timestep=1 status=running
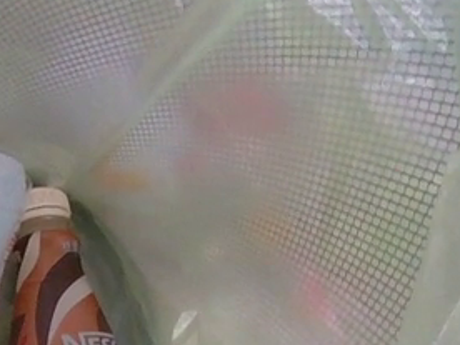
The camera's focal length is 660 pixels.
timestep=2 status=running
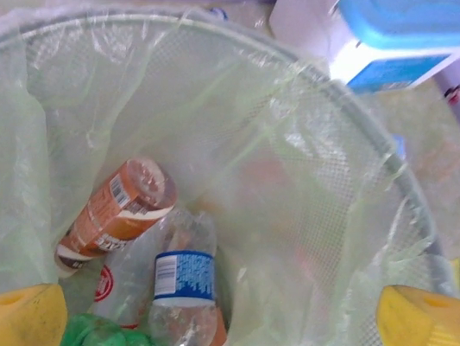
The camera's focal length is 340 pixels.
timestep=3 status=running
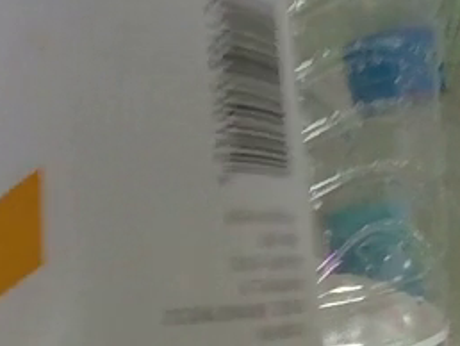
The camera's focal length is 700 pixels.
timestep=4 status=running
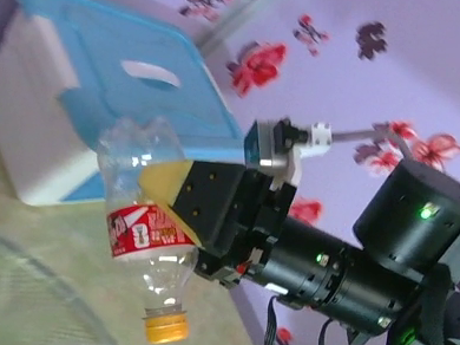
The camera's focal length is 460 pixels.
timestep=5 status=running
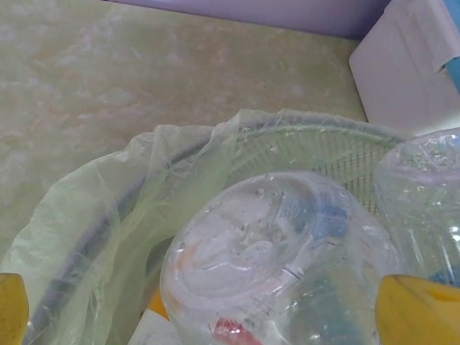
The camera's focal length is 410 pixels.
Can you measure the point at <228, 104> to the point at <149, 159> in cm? 39.6 centimetres.
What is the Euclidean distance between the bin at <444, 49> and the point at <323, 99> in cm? 18.1 centimetres.
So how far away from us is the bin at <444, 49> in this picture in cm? 45.7 centimetres.
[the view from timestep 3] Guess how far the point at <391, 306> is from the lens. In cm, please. 17.0 centimetres.
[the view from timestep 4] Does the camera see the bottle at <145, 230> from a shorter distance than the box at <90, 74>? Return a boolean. True
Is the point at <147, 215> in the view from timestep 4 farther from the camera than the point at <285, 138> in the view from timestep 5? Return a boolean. True
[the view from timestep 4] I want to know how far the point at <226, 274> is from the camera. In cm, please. 33.1 centimetres.
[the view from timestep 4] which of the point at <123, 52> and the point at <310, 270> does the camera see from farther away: The point at <123, 52>.
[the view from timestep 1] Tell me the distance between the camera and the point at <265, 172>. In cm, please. 25.0 centimetres.
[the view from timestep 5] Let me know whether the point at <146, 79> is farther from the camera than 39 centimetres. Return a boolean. True
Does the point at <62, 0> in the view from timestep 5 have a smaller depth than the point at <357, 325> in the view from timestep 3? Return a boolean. False
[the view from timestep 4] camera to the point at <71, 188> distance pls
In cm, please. 55.8 centimetres.
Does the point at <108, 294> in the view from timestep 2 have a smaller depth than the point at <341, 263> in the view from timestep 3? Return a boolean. False
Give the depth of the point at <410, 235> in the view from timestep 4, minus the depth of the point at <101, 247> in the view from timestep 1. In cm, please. -5.8 centimetres.
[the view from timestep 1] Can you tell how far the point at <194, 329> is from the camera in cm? 29.8 centimetres.
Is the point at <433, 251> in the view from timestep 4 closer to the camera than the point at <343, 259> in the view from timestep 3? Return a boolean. False
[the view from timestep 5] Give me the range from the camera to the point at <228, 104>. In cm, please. 54.0 centimetres.
